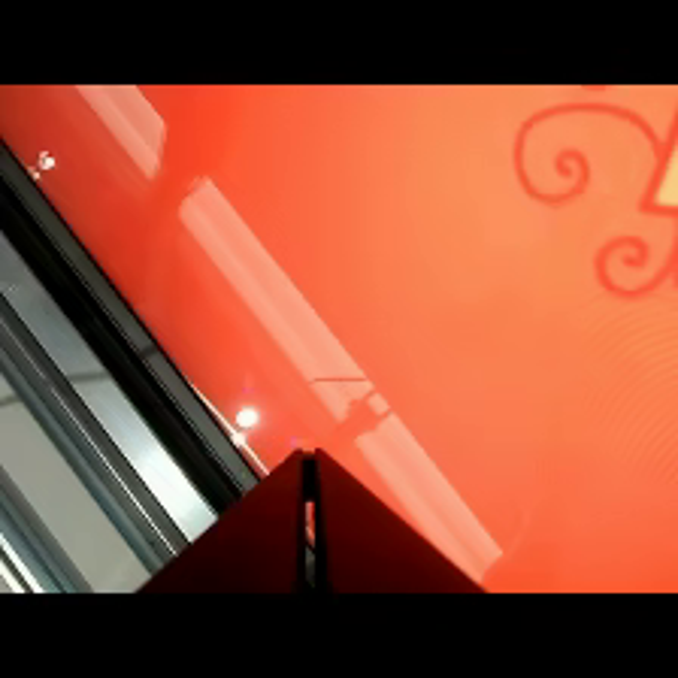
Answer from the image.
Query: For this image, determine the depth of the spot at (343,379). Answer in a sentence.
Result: From where the picture was taken, the spot at (343,379) is about 36.2 cm away.
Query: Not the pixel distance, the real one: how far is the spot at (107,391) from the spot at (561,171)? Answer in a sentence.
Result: The distance separating the spot at (107,391) and the spot at (561,171) is roughly 26.3 cm.
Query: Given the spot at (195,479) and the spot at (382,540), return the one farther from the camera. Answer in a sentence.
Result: Comparing the spot at (382,540) and the spot at (195,479), the more distant object is the spot at (195,479).
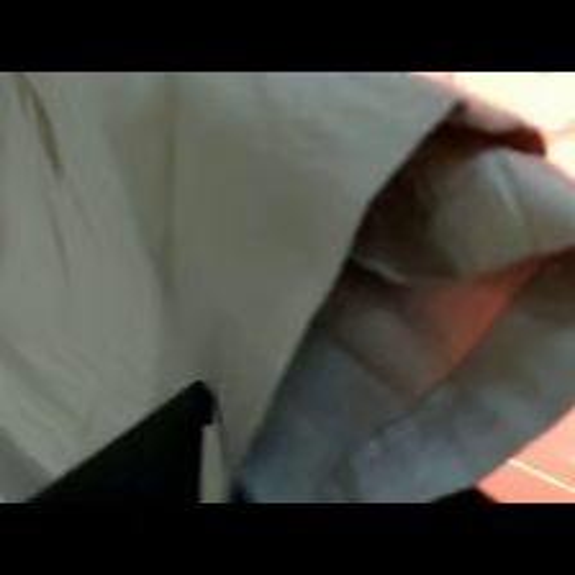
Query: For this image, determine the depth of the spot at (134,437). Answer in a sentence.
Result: From where the picture was taken, the spot at (134,437) is about 12.7 cm away.
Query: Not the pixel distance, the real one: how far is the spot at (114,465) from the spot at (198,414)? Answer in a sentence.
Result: The distance separating the spot at (114,465) and the spot at (198,414) is roughly 3.6 cm.
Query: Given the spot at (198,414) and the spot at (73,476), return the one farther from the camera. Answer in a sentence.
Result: Comparing the spot at (73,476) and the spot at (198,414), the more distant object is the spot at (198,414).
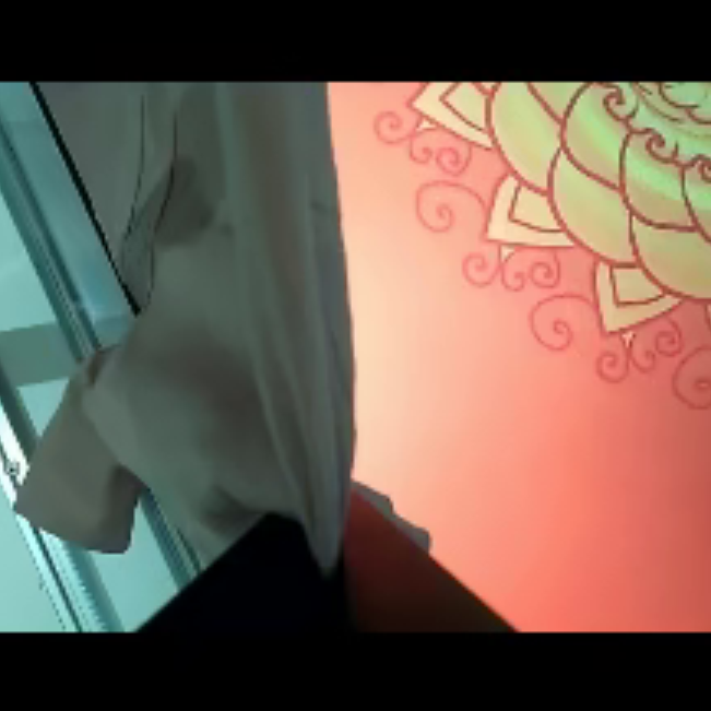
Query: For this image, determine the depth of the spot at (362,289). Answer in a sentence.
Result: From where the picture was taken, the spot at (362,289) is about 57.3 cm away.
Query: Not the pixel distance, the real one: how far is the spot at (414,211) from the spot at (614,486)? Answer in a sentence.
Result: The distance separating the spot at (414,211) and the spot at (614,486) is roughly 26.2 cm.
